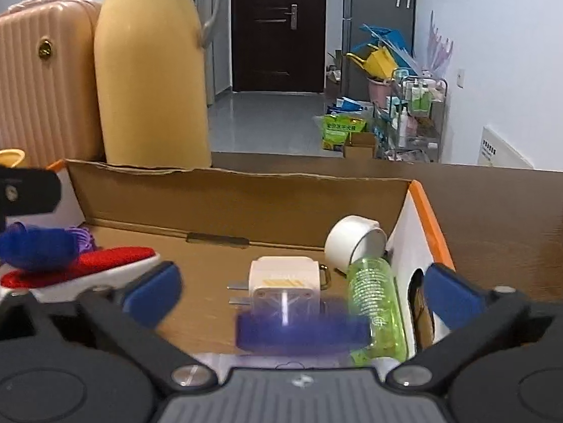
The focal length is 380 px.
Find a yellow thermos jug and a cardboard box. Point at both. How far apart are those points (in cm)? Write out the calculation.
Yellow thermos jug: at (152, 41), depth ≈ 37.0 cm
Cardboard box: at (359, 146), depth ≈ 212.8 cm
Difference in the image plane ≈ 48.6 cm
Depth difference = 212.8 - 37.0 = 175.8 cm
Distance = √(difference in the image plane² + depth difference²) = √(48.6² + 175.8²) = 182.4 cm
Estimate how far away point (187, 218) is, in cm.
32.3
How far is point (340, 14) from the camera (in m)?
4.17
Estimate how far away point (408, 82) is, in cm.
182.4
